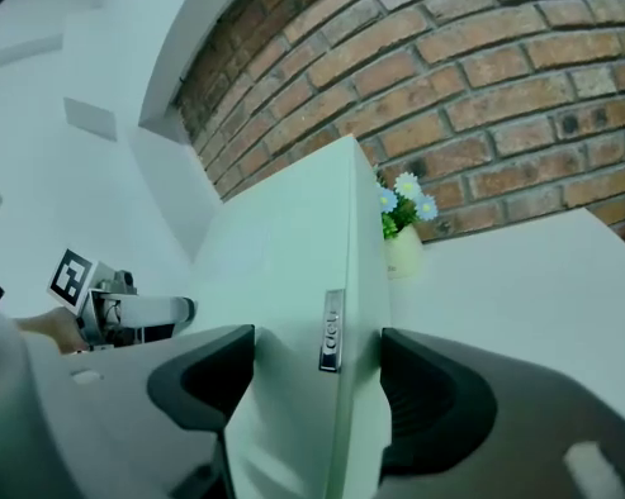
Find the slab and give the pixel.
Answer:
(287, 281)

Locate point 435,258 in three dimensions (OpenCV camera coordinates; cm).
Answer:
(21.6, 1.9, 30.3)

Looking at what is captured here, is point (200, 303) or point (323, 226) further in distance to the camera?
point (200, 303)

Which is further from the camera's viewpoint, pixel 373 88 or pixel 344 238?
pixel 373 88

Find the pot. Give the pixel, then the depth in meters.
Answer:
(403, 210), 0.249 meters

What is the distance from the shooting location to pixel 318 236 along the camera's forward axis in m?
0.102

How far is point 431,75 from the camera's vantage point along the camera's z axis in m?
0.194

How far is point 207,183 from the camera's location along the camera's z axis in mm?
589

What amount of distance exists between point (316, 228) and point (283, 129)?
37.0 centimetres

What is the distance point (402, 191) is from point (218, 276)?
23.0 centimetres

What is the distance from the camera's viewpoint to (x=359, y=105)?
0.905 feet

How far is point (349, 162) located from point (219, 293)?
12.7 cm

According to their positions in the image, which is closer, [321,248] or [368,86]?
[321,248]

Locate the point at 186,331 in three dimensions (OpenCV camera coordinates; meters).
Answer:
(-0.116, 0.077, 0.154)

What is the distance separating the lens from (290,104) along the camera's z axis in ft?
1.082

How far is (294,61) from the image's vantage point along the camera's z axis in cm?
27.3

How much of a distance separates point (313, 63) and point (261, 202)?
1.097ft

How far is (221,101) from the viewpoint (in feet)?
1.311

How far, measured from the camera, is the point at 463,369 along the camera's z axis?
4.2 cm
